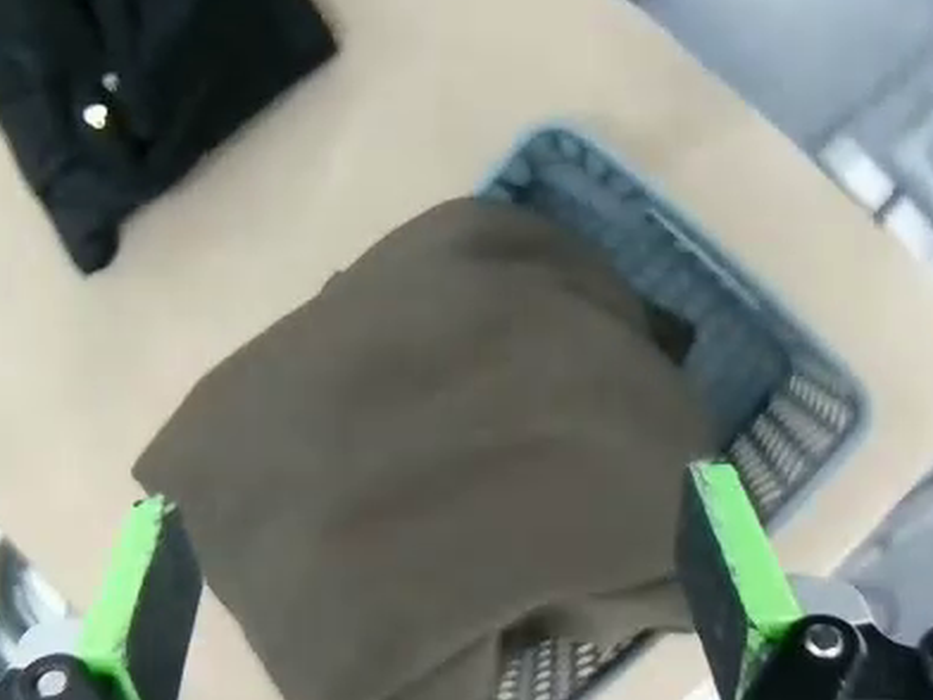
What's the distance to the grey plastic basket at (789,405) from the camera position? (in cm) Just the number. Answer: 48
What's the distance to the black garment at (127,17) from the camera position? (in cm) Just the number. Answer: 47
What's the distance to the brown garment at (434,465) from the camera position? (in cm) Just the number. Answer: 33
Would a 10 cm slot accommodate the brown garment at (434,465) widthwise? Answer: no
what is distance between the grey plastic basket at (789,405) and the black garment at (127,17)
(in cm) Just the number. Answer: 45
